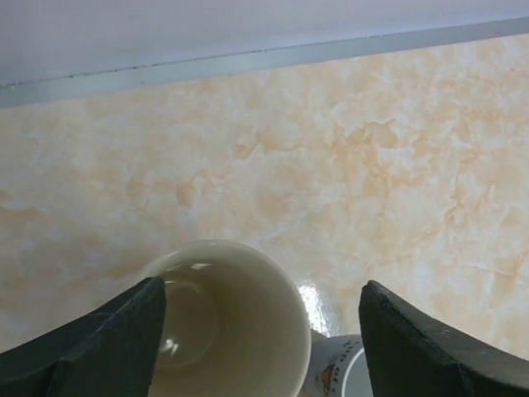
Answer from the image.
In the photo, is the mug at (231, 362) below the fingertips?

Yes.

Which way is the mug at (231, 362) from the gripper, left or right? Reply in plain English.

To line up with the mug at (231, 362), the gripper must shift left.

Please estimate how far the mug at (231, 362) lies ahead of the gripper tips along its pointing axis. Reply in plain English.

The forward offset of the mug at (231, 362) from the gripper's fingertips along the tool axis is 3.3 cm.

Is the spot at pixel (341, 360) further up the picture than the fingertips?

No.

